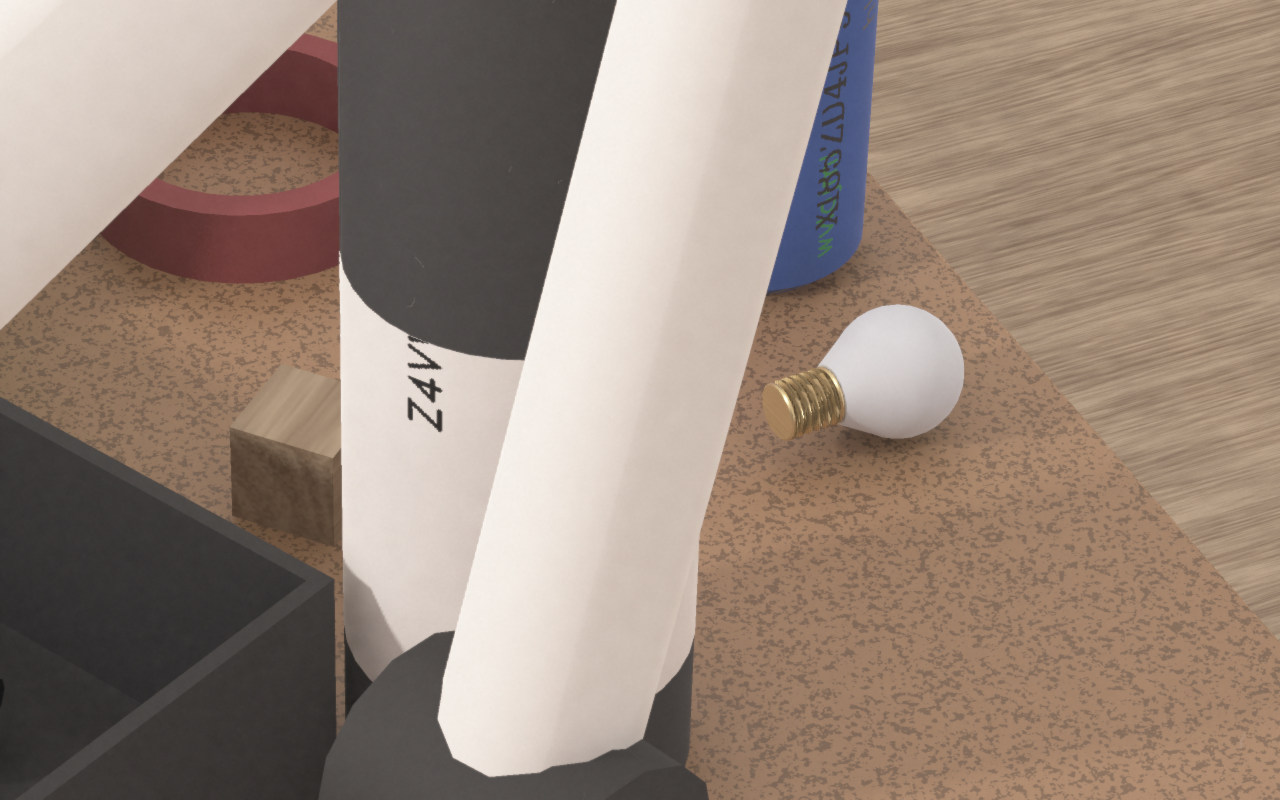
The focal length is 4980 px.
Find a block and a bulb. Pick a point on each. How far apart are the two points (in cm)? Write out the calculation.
Block: pixel (290, 456), depth ≈ 131.6 cm
Bulb: pixel (874, 379), depth ≈ 134.8 cm
Difference across the image ≈ 15.7 cm
Depth difference = 134.8 - 131.6 = 3.2 cm
Total distance = √(difference across the image² + depth difference²) = √(15.7² + 3.2²) = 16.0 cm
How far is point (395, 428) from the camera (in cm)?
116.8
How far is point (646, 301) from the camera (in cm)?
101.7
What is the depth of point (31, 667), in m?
1.282
